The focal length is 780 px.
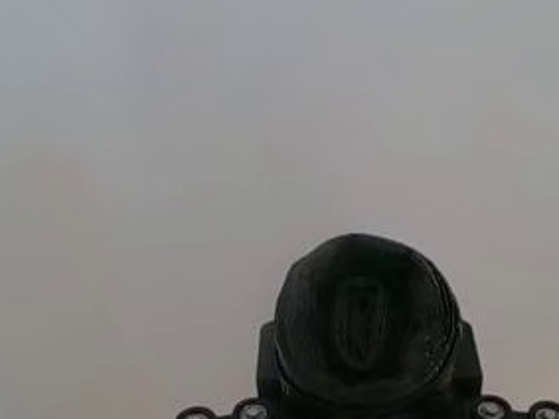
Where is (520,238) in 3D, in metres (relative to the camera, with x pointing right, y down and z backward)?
(0.132, 0.016, -0.417)

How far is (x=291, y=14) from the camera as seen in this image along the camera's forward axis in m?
0.33

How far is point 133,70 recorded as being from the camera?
31.2 cm

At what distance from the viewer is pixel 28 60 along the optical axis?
0.30 meters

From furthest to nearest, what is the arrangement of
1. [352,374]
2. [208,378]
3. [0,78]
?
[208,378] > [0,78] > [352,374]

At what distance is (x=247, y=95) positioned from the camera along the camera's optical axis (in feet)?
1.09

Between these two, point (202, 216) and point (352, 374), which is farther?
point (202, 216)

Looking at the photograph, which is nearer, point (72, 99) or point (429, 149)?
point (72, 99)

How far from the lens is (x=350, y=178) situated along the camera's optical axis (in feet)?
1.20

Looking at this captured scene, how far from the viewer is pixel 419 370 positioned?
0.15 metres

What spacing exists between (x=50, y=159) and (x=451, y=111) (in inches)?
7.25

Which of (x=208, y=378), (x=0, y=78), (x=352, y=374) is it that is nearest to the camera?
(x=352, y=374)

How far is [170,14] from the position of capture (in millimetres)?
310

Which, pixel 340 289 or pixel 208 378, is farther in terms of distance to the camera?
pixel 208 378

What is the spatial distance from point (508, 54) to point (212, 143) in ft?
0.50

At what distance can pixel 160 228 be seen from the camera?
33.6 centimetres

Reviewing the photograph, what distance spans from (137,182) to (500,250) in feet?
0.66

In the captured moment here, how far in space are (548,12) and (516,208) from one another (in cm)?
10.1

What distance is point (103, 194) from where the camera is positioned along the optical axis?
0.32 m

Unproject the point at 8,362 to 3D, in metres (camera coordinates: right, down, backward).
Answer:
(-0.111, 0.063, -0.327)

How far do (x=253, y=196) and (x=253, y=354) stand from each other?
79 mm

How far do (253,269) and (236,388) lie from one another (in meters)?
0.06

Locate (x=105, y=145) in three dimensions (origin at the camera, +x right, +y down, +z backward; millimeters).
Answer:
(-68, -25, -317)
